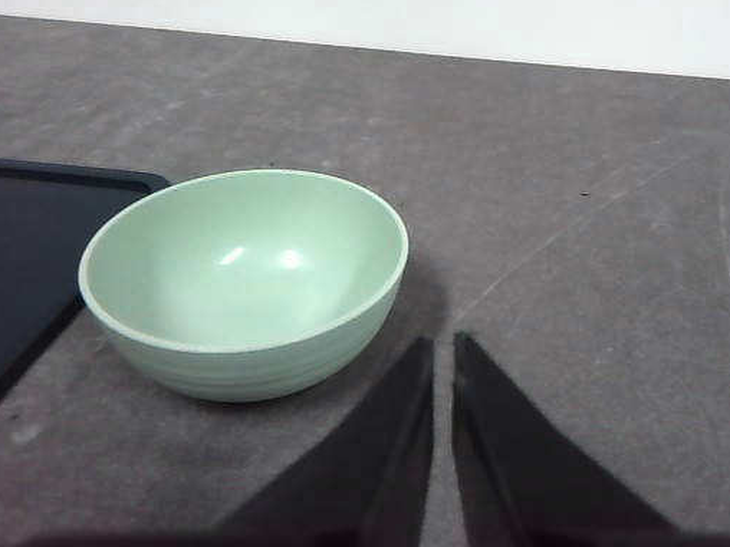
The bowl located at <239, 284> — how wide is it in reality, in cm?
About 12.3 cm.
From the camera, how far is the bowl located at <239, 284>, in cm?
Roughly 34.9 cm.
